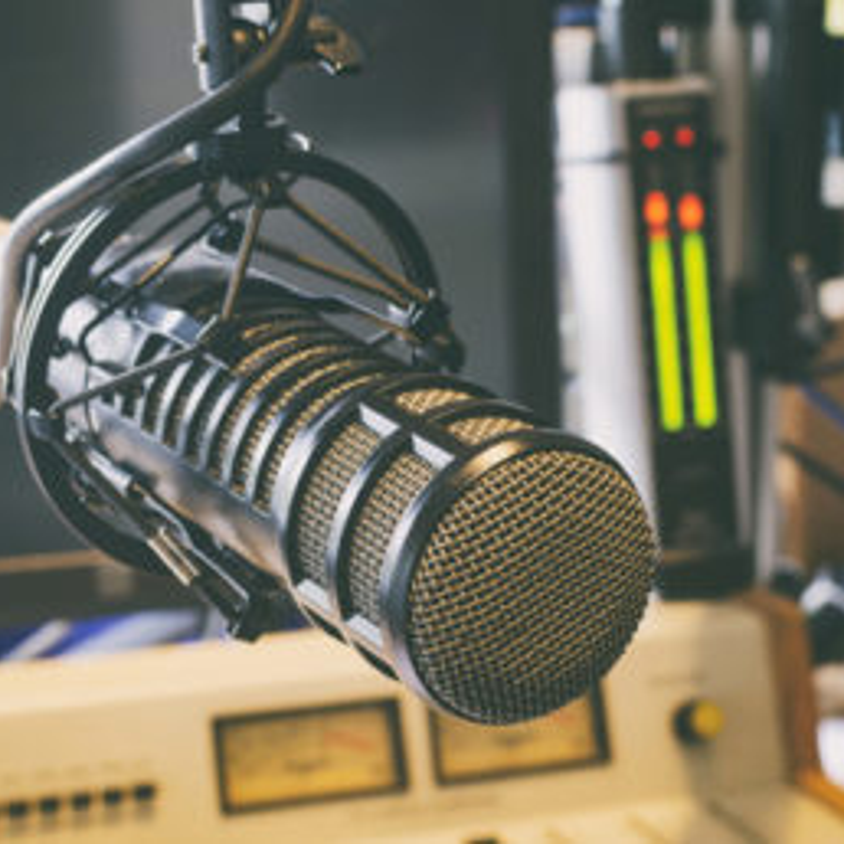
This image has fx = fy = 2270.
The microphone @ (338, 482) has a depth from the camera of 57.4 centimetres.
From the look of it, the vu meter @ (652, 315) is 98.1 centimetres from the camera.
Comparing the microphone grille @ (531, 587) and the yellow led light @ (701, 328), the more distant object is the yellow led light.
The meter display panel @ (309, 757) appears at a camera distance of 89.2 centimetres.
From where the picture was taken, point (253, 158) is about 59.4 centimetres away.
The microphone @ (338, 482) lies at a distance from the microphone grille @ (531, 587) of about 6.0 centimetres.
The range from the camera to point (181, 721) is 87.8 centimetres.
